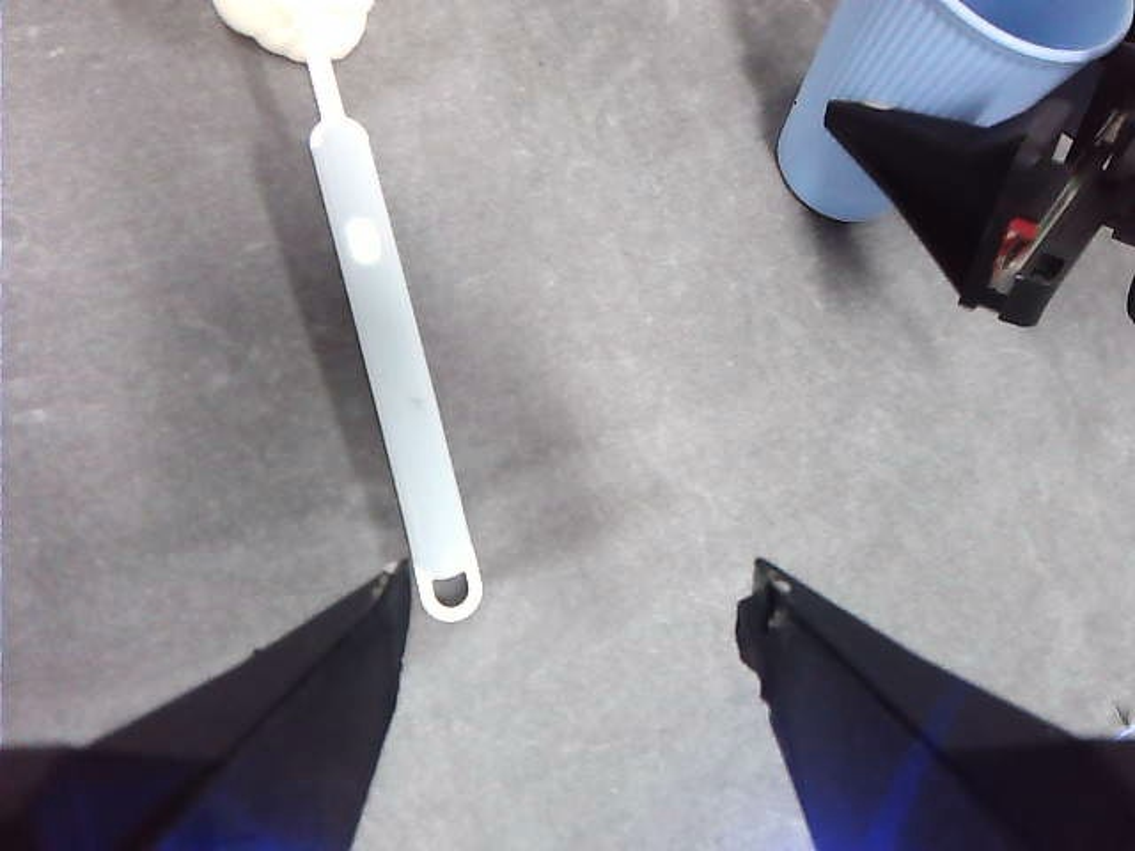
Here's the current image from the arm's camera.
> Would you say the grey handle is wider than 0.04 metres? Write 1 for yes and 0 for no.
0
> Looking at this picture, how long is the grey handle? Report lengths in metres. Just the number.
0.168
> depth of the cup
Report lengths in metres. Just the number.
0.267
